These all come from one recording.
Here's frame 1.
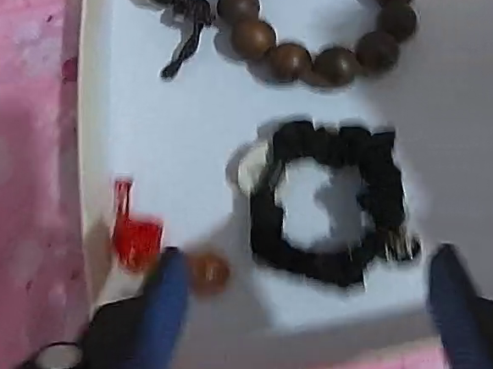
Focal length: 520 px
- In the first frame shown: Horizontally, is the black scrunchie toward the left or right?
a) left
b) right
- b
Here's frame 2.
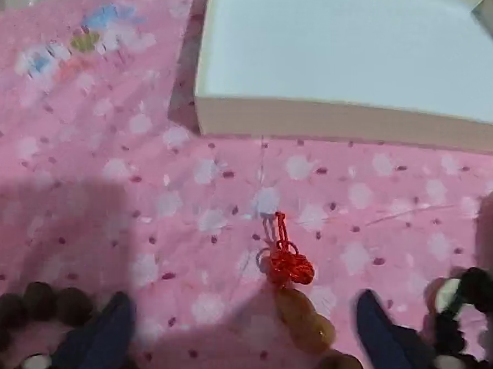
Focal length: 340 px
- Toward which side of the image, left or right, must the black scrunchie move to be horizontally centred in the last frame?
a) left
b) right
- a
